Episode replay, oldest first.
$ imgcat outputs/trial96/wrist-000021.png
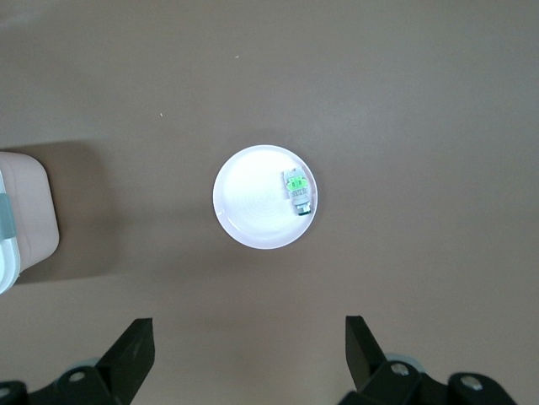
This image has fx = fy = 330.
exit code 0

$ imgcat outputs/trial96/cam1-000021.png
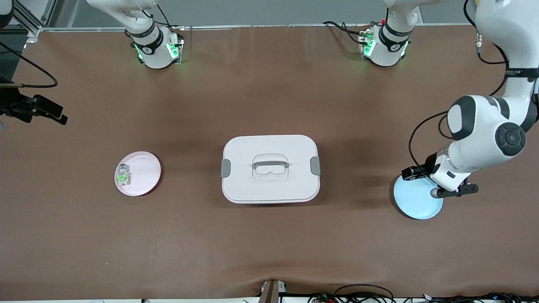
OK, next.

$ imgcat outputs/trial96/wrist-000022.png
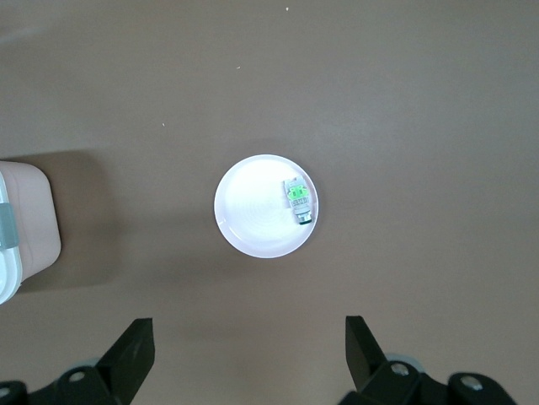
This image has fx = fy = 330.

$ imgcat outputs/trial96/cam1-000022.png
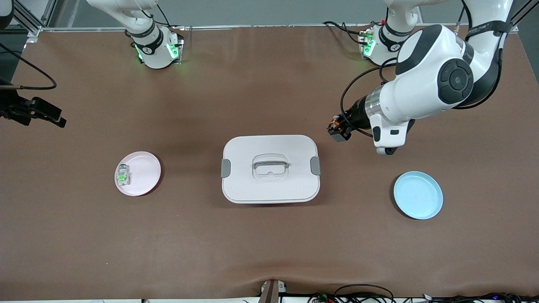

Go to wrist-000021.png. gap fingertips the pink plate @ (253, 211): 42.7 cm
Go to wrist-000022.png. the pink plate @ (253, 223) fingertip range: 42.9 cm
